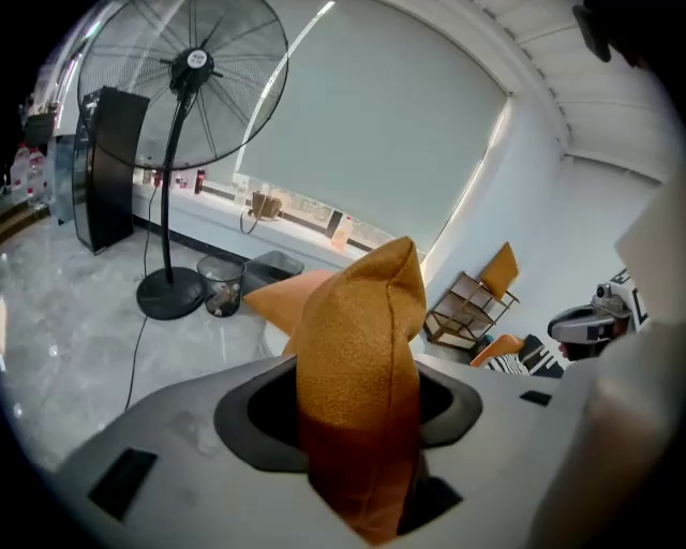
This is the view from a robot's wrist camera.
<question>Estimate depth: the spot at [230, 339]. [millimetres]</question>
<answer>Looks like 644 millimetres.</answer>
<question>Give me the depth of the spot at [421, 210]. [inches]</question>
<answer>46.2 inches.</answer>
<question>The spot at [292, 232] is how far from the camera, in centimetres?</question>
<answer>Close to 103.9 centimetres.</answer>
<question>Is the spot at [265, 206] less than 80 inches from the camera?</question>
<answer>yes</answer>
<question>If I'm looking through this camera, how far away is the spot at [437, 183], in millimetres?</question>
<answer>Roughly 1066 millimetres from the viewpoint.</answer>
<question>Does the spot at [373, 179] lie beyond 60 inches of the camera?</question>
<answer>no</answer>
